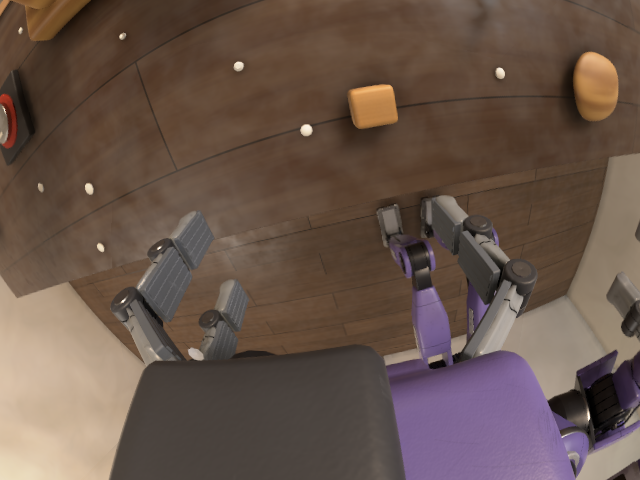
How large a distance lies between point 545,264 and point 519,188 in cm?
76.5

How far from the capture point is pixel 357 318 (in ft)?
5.09

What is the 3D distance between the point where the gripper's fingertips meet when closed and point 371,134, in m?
0.15

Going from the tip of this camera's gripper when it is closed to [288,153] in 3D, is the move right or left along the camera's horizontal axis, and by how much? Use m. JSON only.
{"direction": "left", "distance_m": 0.035}

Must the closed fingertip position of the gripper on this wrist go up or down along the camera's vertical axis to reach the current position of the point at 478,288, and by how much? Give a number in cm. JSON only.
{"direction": "down", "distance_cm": 2.3}

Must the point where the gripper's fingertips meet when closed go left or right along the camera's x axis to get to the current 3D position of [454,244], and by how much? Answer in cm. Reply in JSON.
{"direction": "right", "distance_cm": 6.5}

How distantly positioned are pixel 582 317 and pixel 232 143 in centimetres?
263.6

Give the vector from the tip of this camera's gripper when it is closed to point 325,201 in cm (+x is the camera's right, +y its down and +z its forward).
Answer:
(0.3, -4.1, 14.0)

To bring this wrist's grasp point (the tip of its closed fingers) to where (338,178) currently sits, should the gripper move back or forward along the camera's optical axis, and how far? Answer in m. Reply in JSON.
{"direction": "forward", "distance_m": 0.125}

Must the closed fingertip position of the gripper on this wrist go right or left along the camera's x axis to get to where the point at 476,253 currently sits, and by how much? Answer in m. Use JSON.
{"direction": "right", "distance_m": 0.063}

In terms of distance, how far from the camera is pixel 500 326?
7.1 centimetres

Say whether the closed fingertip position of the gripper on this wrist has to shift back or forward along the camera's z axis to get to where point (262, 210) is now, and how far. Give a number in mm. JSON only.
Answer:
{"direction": "forward", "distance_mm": 144}

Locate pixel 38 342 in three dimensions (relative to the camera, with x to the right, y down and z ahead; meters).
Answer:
(-1.940, 0.706, 0.982)

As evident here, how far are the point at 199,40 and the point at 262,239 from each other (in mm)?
1059

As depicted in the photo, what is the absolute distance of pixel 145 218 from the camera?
29.8cm

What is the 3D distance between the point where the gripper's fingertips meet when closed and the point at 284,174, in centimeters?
14.4

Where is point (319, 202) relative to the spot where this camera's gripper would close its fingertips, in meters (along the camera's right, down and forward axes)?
(-0.004, -0.040, 0.141)

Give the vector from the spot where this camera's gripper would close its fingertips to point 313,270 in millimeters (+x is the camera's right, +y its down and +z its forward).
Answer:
(-36, 155, 1175)

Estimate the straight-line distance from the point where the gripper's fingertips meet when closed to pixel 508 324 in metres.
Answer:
0.11

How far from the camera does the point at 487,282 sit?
91 mm
